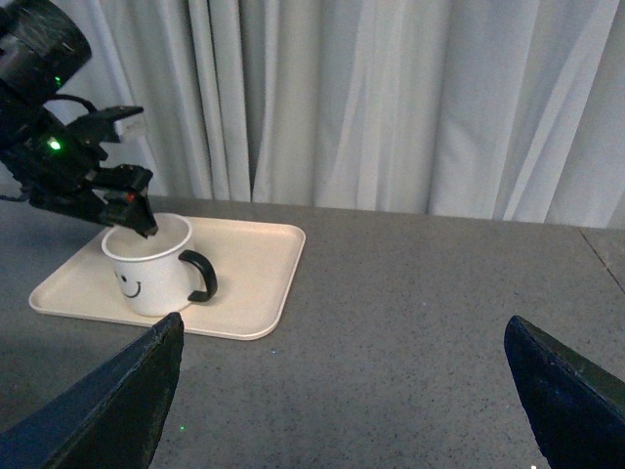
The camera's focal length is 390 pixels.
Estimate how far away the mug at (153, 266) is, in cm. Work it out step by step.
Real size ≈ 9.0 cm
Edges: (118, 283), (192, 249)
Apparent size = √((192 - 118)² + (283 - 249)²) = 81 px
Depth = focal length × real size / apparent size = 390 × 9.0 / 81 = 43.3 cm
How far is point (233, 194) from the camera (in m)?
0.695
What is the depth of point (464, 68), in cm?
50.0
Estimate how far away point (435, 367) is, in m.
0.385
